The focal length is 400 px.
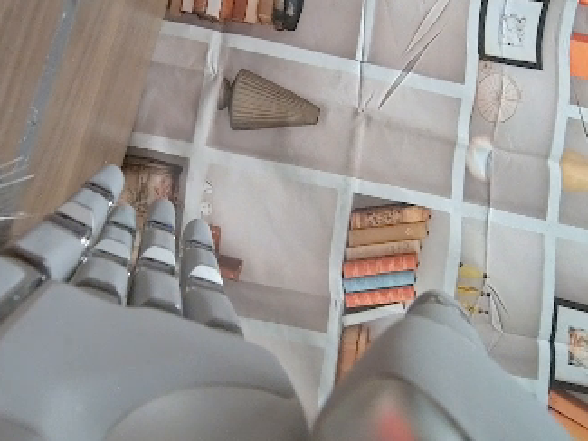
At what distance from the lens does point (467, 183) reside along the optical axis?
23.89 inches

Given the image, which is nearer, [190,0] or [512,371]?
[190,0]

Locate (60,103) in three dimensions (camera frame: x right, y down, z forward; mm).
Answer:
(-152, -71, 237)

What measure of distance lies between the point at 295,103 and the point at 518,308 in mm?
393

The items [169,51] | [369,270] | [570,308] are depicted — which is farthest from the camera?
[570,308]

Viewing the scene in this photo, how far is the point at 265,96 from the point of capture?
0.535 m

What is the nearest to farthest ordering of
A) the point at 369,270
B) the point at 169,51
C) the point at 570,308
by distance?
the point at 169,51
the point at 369,270
the point at 570,308

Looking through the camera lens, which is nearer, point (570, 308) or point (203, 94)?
point (203, 94)

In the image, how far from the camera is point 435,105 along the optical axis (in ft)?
1.972

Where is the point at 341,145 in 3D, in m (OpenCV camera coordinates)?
(0.057, -0.093, 0.560)

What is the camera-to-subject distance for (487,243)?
1.995 ft

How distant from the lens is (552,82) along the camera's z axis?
2.144 ft

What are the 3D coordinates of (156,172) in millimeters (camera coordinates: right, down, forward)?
(-176, -56, 486)

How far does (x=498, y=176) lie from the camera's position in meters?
0.620

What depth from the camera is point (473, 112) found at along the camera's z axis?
0.616 meters

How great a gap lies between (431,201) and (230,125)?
287 mm

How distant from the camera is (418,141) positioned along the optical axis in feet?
1.938

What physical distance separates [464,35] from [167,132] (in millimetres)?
437

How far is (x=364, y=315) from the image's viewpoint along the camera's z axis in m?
0.551

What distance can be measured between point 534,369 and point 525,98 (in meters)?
0.344

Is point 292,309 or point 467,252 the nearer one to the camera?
point 292,309

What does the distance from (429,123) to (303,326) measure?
309 millimetres

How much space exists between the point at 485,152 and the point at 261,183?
31.7cm
